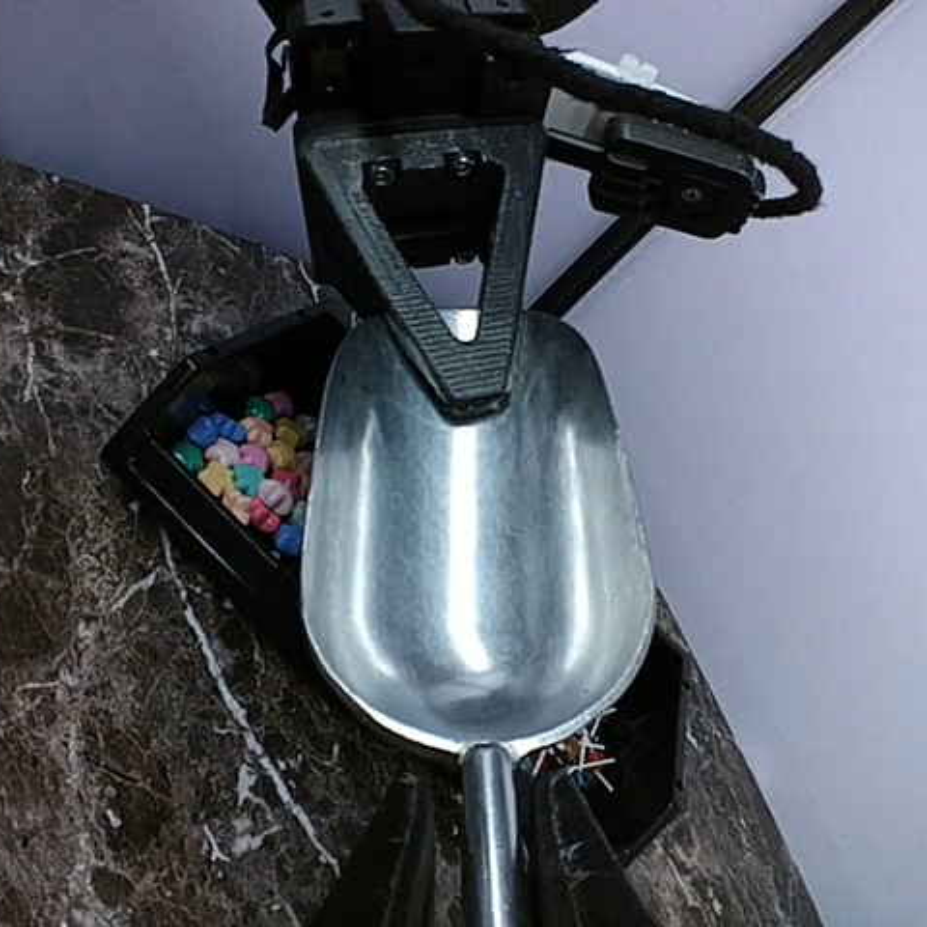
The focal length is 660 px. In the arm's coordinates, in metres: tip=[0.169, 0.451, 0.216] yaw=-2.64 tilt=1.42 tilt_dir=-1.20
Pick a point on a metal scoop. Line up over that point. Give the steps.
Metal scoop: at (481, 589)
Going straight down, the gripper lands at: (132, 925)
Gap right in the picture ≈ 0.000 m
Gap up in the picture ≈ 0.046 m
Picture right, in the arm's axes = (cos(yaw), sin(yaw)) = (cos(-2.64), sin(-2.64)) = (-0.877, -0.481)
Picture up, in the arm's axes = (-sin(yaw), cos(yaw)) = (0.481, -0.877)
Move = gap right × picture right + gap up × picture up = 0.000 × (-0.877, -0.481) + 0.046 × (0.481, -0.877) = (0.022, -0.040) m
Target = tip + move = (0.169, 0.451) + (0.022, -0.040) = (0.191, 0.411) m
Distance to move = √(0.022² + (-0.040)²) = 0.046 m
Lined up before the move (within 0.02 m)? 0.046 ≥ 0.02, so no
